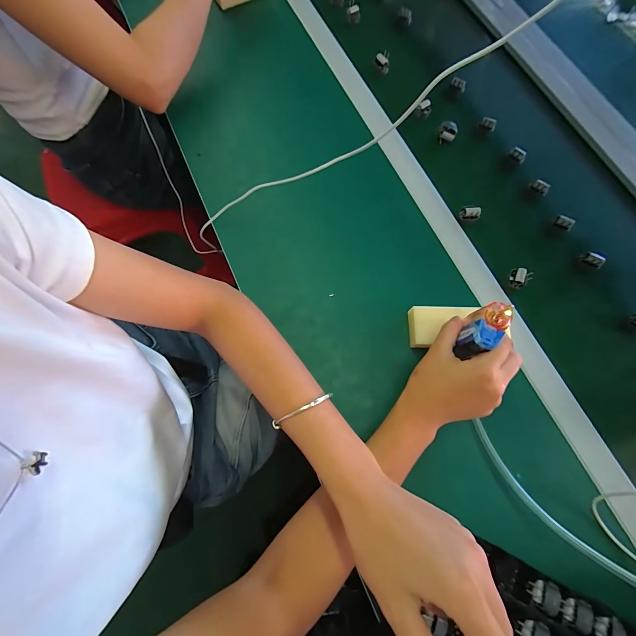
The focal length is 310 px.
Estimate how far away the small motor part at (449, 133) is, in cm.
51.0
